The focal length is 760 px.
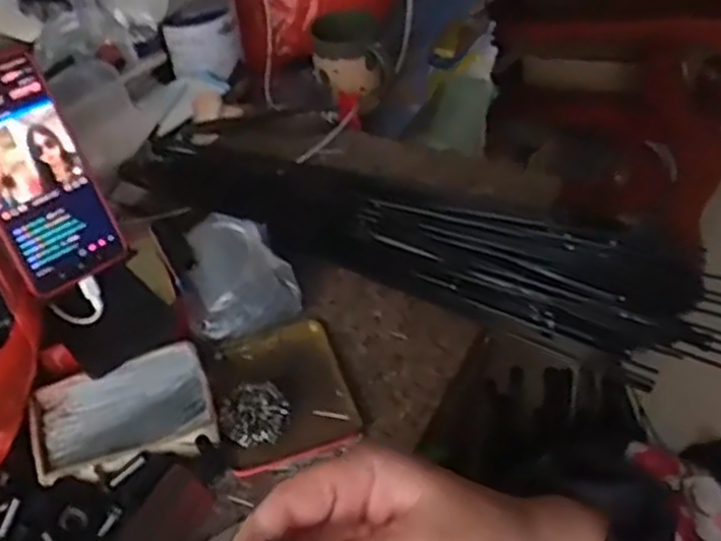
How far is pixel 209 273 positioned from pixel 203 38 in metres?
0.401

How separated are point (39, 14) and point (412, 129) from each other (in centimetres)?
47.9

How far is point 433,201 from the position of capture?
69.0cm

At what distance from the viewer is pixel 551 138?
1.665m

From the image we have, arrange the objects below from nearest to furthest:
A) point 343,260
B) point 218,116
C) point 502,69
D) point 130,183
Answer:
1. point 343,260
2. point 130,183
3. point 218,116
4. point 502,69

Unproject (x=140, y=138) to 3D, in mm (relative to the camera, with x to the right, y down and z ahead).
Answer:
(-239, -143, 813)

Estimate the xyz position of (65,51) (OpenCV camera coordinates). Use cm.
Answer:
(-32.3, -24.0, 81.6)

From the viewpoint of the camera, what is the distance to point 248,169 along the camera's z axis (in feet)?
2.424

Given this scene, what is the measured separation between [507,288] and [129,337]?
11.78 inches

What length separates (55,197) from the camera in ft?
1.752

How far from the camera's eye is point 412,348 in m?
0.610

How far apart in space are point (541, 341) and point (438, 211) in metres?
0.148

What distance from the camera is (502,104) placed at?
5.326ft

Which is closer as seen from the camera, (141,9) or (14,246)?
(14,246)

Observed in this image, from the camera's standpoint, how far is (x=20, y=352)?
1.671 ft

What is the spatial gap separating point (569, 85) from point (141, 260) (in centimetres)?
125.9

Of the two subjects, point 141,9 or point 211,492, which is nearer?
point 211,492

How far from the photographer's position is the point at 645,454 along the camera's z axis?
34.0cm

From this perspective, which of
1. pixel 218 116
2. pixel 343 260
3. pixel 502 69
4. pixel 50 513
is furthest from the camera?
pixel 502 69

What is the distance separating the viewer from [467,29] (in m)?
1.263

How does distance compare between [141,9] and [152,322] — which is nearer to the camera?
[152,322]

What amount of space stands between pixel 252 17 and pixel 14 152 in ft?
1.673

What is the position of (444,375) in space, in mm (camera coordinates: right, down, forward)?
(64, 81, 588)
